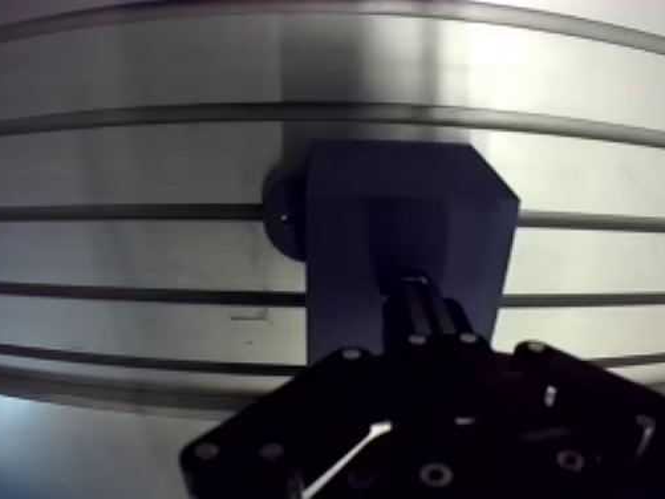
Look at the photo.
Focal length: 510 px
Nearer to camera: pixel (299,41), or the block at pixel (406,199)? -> block at pixel (406,199)
